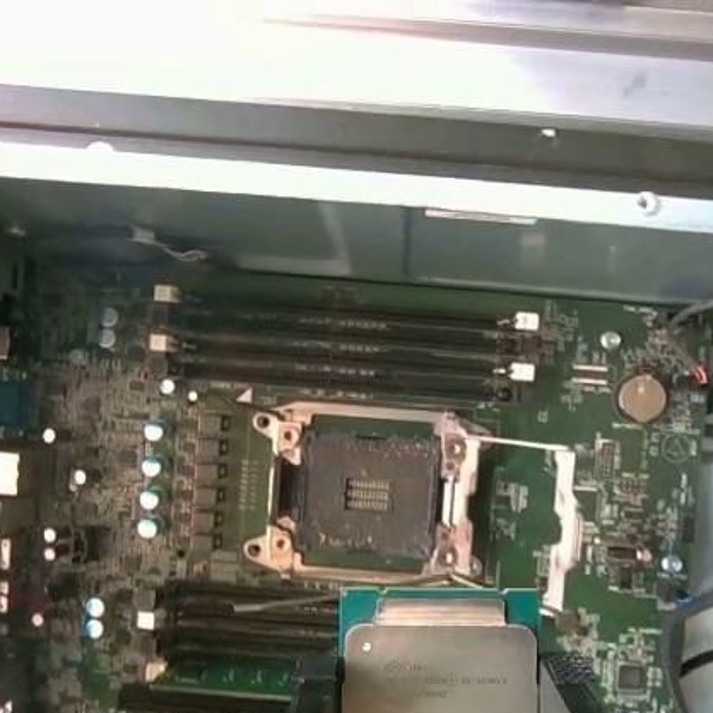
What's farther from the viewpoint: the cpu at [435, 708] or the dark square socket at [363, 496]? The dark square socket.
I want to know how far the cpu at [435, 708] is from the dark square socket at [363, 496]. Measure in inches. Round it. 6 in.
